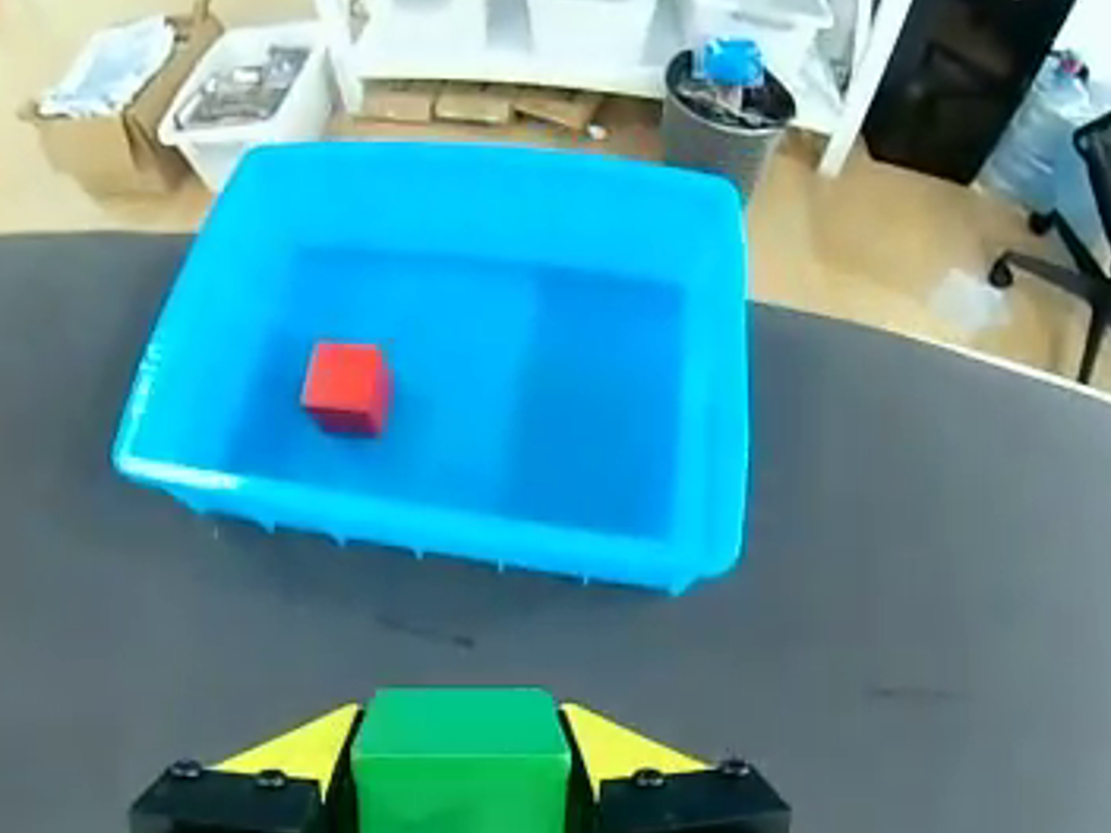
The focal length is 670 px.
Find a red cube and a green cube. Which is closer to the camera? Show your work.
Red cube: pixel (348, 386), depth: about 26.7 cm
Green cube: pixel (459, 771), depth: about 9.2 cm
Compare the depths: 9.2 < 26.7
Answer: green cube
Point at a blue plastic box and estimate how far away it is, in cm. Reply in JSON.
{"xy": [550, 298], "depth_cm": 30.8}
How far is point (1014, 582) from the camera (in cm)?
24.7
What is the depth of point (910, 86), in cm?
107.9
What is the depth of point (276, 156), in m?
0.27
